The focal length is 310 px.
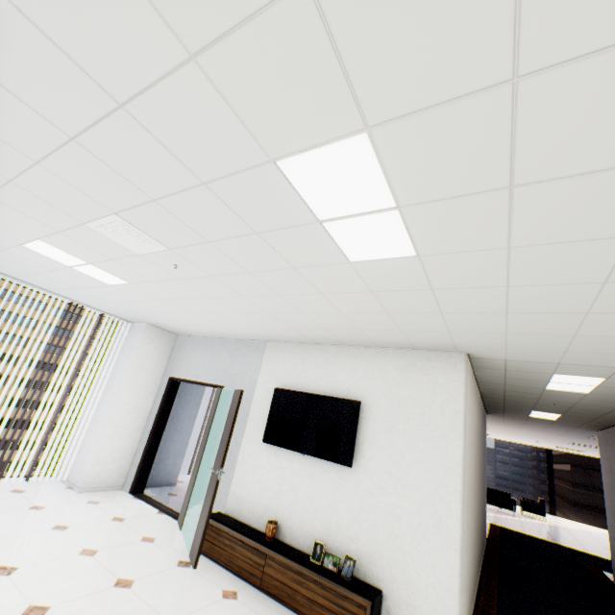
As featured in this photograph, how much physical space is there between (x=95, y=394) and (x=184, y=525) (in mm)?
3143

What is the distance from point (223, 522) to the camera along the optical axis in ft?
13.6

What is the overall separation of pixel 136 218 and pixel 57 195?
563 millimetres

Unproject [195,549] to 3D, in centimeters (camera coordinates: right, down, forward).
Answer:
(-135, 292, 372)

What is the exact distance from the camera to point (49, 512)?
419cm

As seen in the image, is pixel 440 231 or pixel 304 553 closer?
pixel 440 231

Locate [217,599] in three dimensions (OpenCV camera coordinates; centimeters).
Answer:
(-91, 297, 313)

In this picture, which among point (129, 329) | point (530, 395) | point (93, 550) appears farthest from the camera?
point (129, 329)

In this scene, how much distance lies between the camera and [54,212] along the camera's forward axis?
2512 mm

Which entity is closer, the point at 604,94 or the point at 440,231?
the point at 604,94

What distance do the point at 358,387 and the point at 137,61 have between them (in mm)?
3928

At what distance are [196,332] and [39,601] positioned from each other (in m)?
3.92

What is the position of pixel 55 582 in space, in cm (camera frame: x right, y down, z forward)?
(-235, 256, 286)

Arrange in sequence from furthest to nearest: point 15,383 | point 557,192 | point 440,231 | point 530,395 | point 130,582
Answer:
point 15,383
point 530,395
point 130,582
point 440,231
point 557,192

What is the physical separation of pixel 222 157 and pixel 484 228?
143 cm

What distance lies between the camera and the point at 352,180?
153 centimetres

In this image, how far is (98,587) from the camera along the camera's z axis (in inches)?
115

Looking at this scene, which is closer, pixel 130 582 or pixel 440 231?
pixel 440 231

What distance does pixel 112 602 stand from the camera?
9.10 ft

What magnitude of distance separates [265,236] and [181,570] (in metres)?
3.90

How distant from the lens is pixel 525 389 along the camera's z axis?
16.1 ft

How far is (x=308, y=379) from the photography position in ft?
15.4

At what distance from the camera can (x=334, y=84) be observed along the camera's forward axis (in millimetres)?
1120
